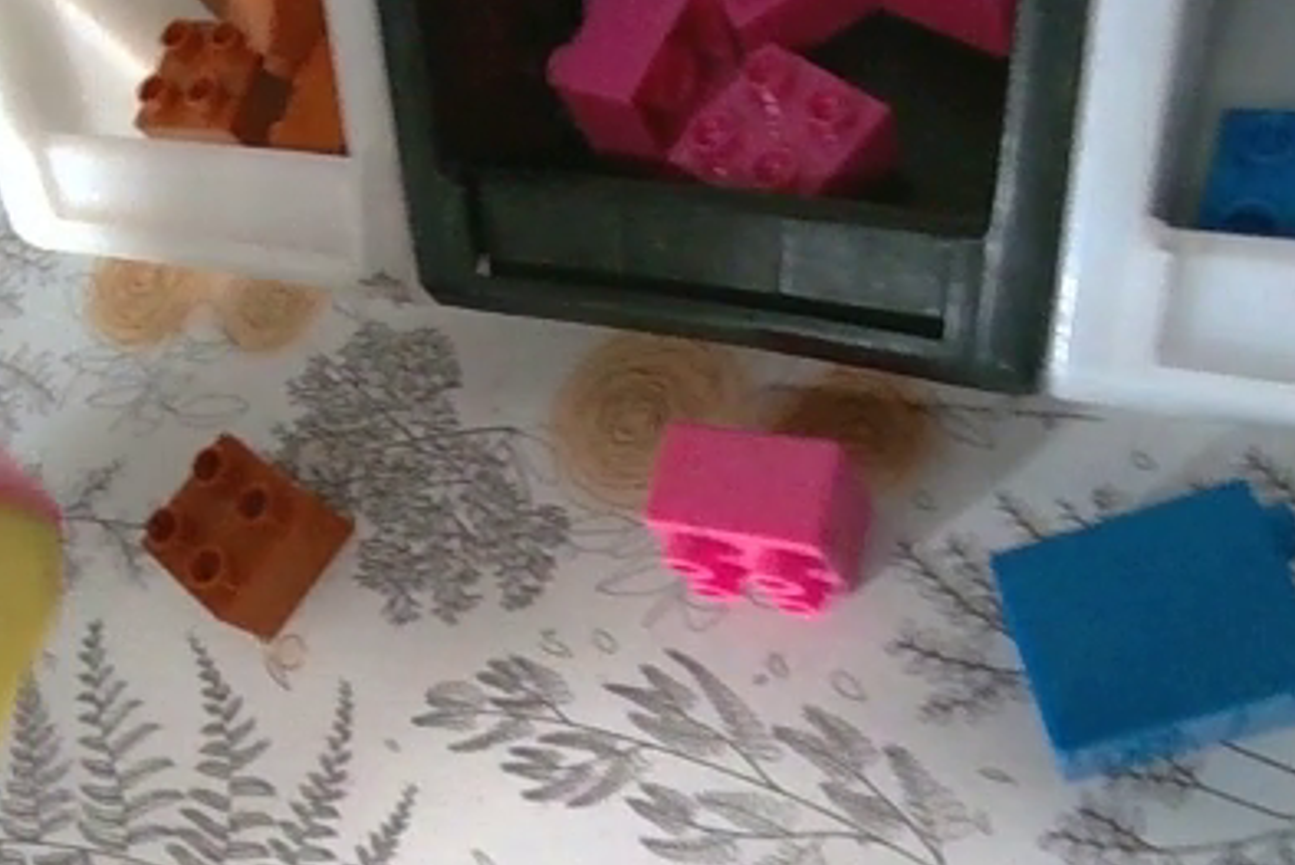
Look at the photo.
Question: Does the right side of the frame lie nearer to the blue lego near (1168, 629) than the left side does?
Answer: Yes.

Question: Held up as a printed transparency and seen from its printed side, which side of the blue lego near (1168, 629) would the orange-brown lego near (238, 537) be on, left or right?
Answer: Left.

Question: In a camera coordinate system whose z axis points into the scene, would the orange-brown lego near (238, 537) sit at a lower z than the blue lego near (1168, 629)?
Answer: No.

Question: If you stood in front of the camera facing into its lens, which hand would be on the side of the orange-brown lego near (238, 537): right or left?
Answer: Right.

